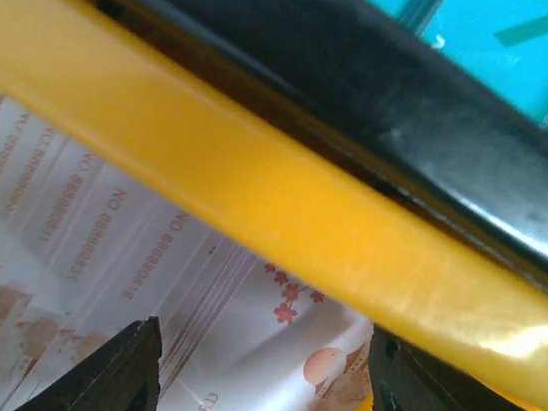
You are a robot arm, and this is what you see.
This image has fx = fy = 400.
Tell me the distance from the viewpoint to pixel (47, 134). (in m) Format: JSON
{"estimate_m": 0.095}
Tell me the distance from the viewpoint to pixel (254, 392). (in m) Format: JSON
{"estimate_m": 0.112}
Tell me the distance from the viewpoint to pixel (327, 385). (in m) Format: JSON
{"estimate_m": 0.113}
